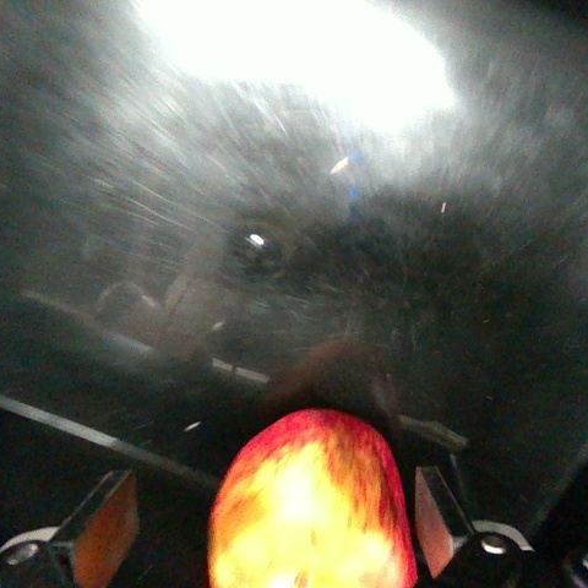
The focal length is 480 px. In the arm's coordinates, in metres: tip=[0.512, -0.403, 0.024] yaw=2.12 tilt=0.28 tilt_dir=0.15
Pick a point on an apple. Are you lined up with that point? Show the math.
Apple: pixel (312, 502)
Spot straight below the gripper: (279, 478)
Error right in the picture ≈ 0.014 m
Error up in the picture ≈ 0.008 m (as if seen from straight overhead; perspective puts the point's pixel below the landing spot)
Picture right, in the arm's axes = (cos(yaw), sin(yaw)) = (cos(2.12), sin(2.12)) = (-0.522, 0.853)
Picture up, in the arm's axes = (-sin(yaw), cos(yaw)) = (-0.853, -0.522)
Move = error right * picture right + error up * picture up = 0.014 * (-0.522, 0.853) + 0.008 * (-0.853, -0.522) = (-0.014, 0.008) m
Goal = tip + move = (0.512, -0.403) + (-0.014, 0.008) = (0.498, -0.395) m
Distance to move = sqrt((-0.014)^2 + 0.008^2) = 0.016 m
Lined up (within 0.02 m)? 0.016 < 0.02, so yes
